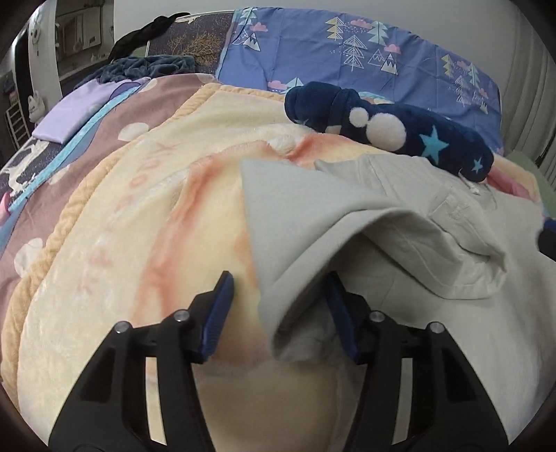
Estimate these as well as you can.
Is the gap between the camera and the spot at pixel (164, 199) smaller than 8.4 centimetres? Answer yes or no. -> No.
How far away does the spot at pixel (337, 346) sit from the point where this was shot? -> About 9.4 centimetres.
If I'm looking through this camera, how far away is the spot at pixel (312, 40)? -> About 65.4 centimetres.
